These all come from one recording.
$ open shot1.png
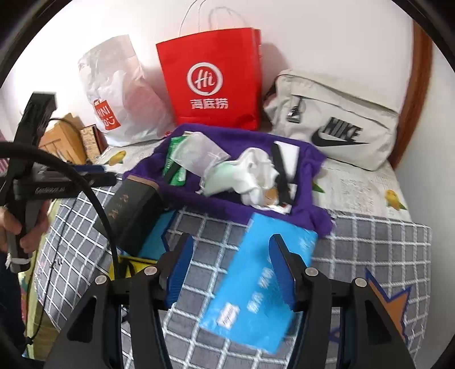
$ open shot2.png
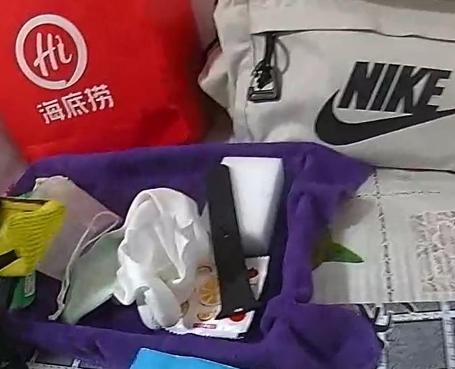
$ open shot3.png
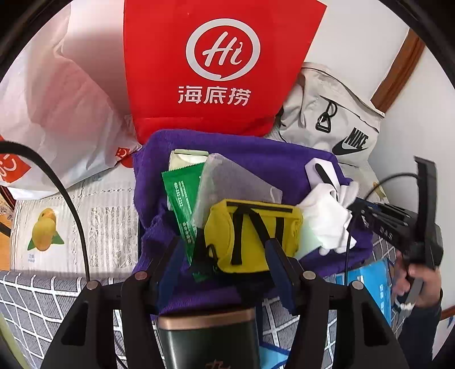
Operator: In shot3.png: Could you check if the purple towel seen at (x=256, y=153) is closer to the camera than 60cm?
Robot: yes
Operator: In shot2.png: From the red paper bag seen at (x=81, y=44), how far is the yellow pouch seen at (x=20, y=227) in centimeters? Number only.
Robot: 20.4
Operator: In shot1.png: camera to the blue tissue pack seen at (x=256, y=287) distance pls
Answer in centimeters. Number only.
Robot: 15.9
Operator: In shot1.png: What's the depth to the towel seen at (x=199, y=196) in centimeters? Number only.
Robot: 27.0
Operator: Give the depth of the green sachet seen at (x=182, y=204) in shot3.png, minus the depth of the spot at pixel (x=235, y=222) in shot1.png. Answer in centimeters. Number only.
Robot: -9.3
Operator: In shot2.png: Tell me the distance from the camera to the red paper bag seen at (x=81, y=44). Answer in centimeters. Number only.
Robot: 37.6
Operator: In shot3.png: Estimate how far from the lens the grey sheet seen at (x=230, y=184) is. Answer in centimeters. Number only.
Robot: 18.7
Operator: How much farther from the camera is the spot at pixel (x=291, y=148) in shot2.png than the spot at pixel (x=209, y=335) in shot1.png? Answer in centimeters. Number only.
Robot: 19.1
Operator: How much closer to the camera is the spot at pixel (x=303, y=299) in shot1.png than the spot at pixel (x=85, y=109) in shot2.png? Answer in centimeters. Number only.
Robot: 36.3
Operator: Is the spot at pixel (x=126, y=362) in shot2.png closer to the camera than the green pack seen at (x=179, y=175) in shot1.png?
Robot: yes
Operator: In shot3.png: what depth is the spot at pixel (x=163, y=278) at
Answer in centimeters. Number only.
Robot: 7.5
